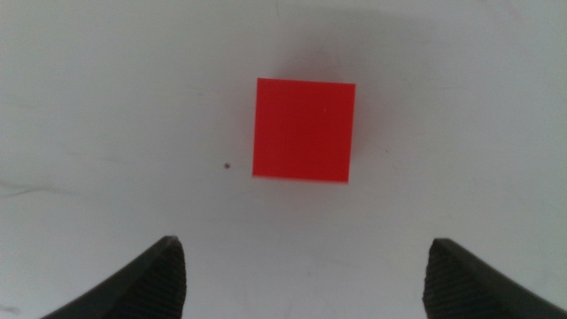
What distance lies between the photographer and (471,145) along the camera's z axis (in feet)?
0.84

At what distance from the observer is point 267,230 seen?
0.27 m

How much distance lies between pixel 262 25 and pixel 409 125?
113mm

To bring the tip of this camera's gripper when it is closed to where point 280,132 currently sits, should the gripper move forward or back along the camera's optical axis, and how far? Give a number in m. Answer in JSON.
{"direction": "forward", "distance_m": 0.087}

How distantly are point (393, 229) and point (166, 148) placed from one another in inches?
6.22

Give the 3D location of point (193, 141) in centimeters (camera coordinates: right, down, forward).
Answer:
(-5.5, -1.3, 26.2)

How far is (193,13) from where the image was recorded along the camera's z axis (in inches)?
10.05

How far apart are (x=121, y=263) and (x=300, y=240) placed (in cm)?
12.1

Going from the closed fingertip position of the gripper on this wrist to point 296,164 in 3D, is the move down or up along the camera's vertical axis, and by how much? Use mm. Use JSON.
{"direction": "up", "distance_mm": 31}

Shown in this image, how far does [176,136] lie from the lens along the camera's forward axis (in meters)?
0.26

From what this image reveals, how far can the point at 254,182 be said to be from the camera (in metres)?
0.26

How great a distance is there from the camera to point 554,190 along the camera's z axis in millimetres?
256

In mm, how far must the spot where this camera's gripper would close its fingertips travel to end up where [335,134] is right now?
100

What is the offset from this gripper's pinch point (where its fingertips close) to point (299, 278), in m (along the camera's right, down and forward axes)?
(0.007, 0.046, 0.148)

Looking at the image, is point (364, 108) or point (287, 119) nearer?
point (287, 119)

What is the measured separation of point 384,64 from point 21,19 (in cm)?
23.5

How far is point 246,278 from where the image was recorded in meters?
0.27

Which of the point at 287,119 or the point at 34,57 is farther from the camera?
the point at 34,57

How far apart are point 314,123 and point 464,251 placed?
0.358ft

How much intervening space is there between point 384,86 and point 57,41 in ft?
0.69

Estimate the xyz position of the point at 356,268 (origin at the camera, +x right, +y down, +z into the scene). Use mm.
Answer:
(52, 71, 265)

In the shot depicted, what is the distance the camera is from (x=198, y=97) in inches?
10.20

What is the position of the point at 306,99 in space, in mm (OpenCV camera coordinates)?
(15, -31, 203)

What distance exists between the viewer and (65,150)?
26.4cm
